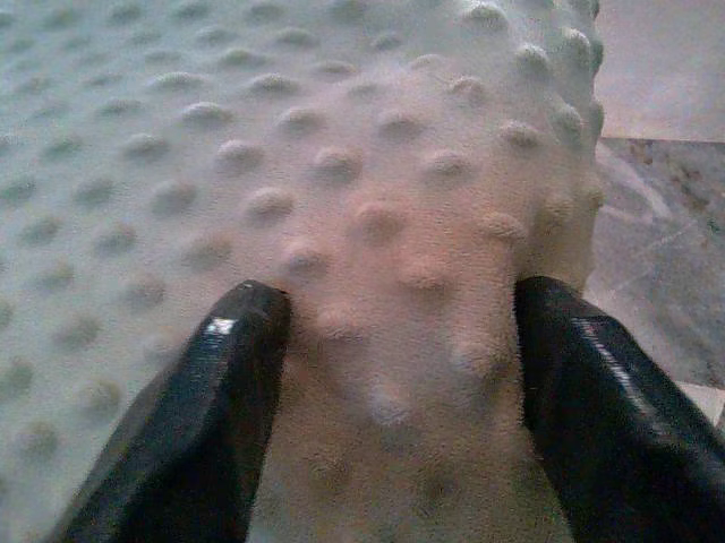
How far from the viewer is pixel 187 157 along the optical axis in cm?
11.9

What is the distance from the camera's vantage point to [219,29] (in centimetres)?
14.8

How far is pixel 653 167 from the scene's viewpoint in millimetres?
593

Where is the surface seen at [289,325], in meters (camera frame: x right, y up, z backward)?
(-0.016, -0.012, -0.094)

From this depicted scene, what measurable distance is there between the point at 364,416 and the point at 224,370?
0.038 meters

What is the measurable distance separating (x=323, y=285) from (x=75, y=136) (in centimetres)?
9.2

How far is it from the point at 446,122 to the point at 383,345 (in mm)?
60

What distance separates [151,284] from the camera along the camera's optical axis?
105 millimetres

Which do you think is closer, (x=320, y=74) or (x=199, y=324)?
(x=199, y=324)

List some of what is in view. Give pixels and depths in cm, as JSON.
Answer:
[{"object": "pillow", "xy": [374, 204], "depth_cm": 10.9}]

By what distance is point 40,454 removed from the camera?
9.5 centimetres

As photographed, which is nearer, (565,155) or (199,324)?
(199,324)

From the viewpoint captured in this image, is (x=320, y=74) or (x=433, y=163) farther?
(x=320, y=74)

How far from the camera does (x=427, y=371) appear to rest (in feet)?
0.284

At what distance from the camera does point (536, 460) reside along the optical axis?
3.58 inches

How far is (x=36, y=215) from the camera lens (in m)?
0.121

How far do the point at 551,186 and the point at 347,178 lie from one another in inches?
1.85

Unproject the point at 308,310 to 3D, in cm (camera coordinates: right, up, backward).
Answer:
(-1.2, -0.9, -9.9)
